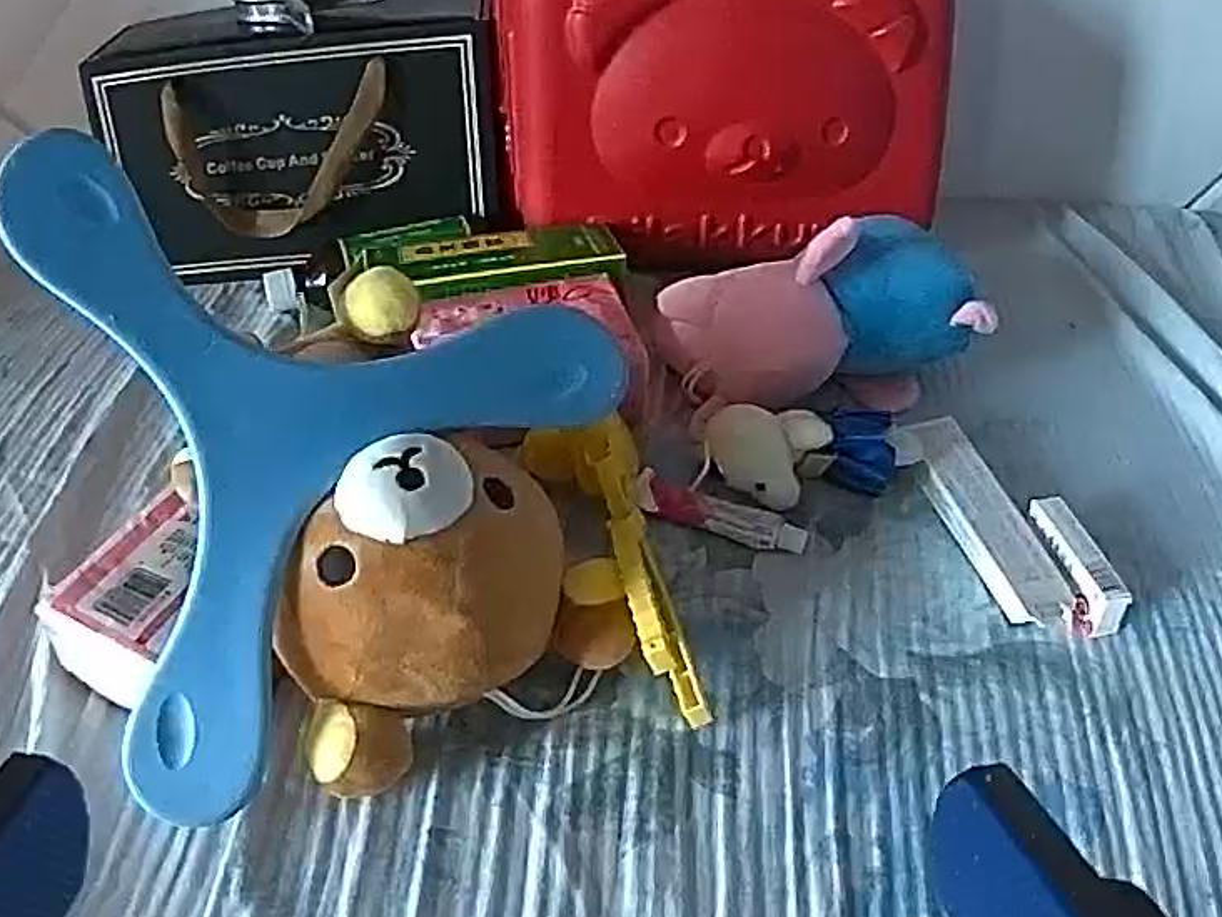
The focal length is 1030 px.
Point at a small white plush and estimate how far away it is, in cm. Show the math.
Pixel: (757, 455)
Edges: (708, 416), (802, 467)
Span in the image = √((802 − 708)² + (467 − 416)²) = 107 px
True span ≈ 5.2 cm
Distance = focal length × true span / span in the image = 1030 × 5.2 / 107 = 50.1 cm
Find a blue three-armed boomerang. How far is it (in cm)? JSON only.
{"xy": [239, 430], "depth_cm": 36.6}
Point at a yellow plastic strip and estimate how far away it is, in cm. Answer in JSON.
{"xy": [656, 588], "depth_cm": 39.8}
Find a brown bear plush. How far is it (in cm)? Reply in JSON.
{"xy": [431, 597], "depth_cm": 35.6}
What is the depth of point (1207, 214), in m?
0.76
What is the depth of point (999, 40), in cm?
70.1
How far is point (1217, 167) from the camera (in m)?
0.74
